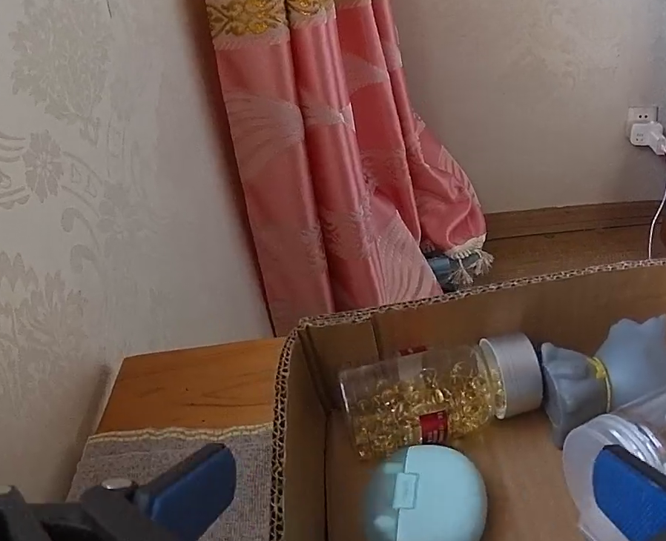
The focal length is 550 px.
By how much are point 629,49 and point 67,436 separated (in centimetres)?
134.9

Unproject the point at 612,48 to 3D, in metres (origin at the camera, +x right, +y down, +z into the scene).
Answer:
(0.644, -0.549, 1.124)

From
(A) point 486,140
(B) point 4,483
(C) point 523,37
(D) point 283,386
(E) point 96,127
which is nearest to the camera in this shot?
(D) point 283,386

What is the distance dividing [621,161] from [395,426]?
131.3 centimetres

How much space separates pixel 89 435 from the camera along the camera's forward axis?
34.2 centimetres

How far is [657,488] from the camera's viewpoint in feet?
0.297

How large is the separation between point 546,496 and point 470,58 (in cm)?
113.6

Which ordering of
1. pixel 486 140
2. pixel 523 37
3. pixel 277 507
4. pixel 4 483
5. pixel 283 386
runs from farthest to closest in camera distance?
pixel 486 140
pixel 523 37
pixel 4 483
pixel 283 386
pixel 277 507

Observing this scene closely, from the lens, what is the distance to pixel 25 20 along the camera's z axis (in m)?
0.303

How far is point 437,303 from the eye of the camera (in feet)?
0.837

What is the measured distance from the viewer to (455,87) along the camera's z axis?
120.2 cm

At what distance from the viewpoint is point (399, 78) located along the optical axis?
0.924 meters

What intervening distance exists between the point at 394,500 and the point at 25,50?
347 millimetres

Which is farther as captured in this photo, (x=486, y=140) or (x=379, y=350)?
(x=486, y=140)

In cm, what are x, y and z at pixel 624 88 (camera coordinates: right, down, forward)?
(69.7, -46.7, 117.6)

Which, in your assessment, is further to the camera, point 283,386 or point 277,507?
point 283,386

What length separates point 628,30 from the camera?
1.094 metres

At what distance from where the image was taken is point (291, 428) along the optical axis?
0.212 meters

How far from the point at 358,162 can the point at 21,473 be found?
62.0cm

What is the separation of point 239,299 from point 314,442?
0.512 metres

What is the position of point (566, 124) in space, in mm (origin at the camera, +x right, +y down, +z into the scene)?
(558, -370, 1237)

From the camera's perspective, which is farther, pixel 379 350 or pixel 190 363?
pixel 190 363

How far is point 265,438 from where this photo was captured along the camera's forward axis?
0.287 meters
